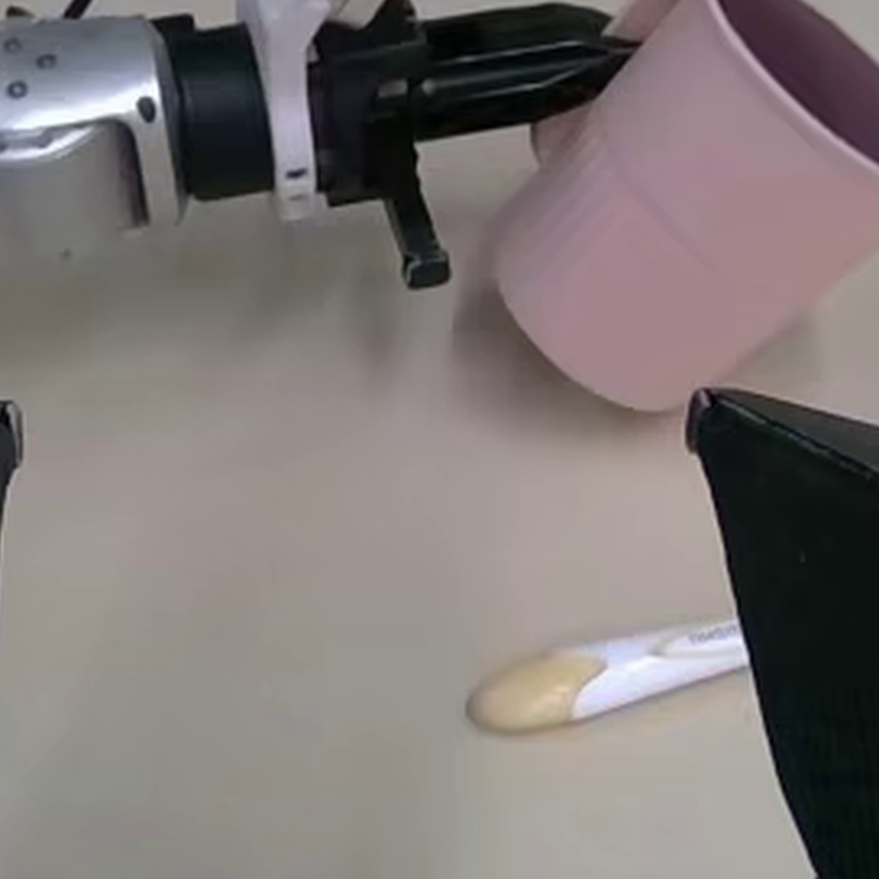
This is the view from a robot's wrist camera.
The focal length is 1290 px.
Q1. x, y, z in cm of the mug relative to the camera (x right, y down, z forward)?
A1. (10.2, -3.8, 28.8)

